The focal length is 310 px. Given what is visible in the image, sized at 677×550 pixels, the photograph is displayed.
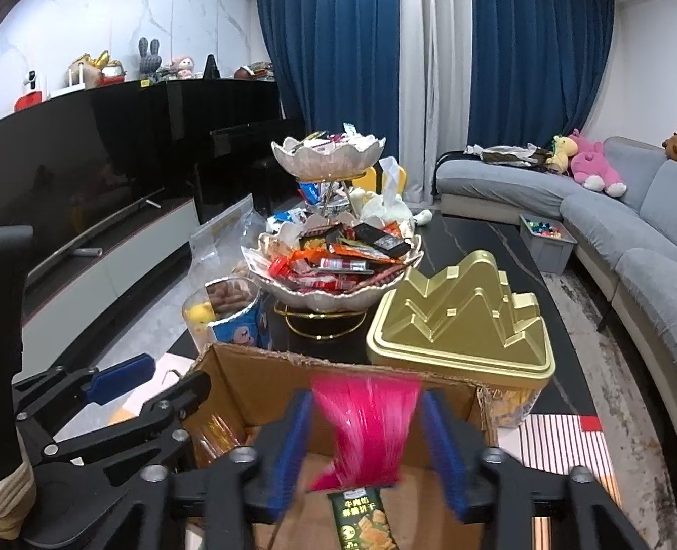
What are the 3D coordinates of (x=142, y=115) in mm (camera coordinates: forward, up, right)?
(1310, 906, -1095)

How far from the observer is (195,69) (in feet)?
5.418

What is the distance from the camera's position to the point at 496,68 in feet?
5.901

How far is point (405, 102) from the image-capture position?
2.122 m

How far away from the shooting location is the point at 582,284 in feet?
4.121

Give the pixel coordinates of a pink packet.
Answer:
(363, 434)

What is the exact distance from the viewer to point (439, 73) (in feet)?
6.508

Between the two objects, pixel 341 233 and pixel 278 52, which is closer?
pixel 341 233

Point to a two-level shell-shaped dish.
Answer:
(332,287)

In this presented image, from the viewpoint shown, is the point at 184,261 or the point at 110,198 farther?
the point at 184,261

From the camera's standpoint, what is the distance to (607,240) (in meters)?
0.907

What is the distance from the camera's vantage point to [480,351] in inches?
10.84

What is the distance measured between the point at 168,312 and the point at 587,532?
1.533 metres

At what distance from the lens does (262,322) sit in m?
0.350

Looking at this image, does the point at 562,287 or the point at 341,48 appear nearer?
the point at 562,287

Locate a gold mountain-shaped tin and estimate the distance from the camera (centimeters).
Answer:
(460, 327), 27.9 centimeters

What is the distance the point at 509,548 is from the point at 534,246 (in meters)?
1.614

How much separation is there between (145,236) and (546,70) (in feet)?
9.577

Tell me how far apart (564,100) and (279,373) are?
2.775m

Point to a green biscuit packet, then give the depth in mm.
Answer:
(366, 530), 204 mm

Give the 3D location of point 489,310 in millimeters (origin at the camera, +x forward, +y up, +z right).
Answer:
(269, -31, 142)
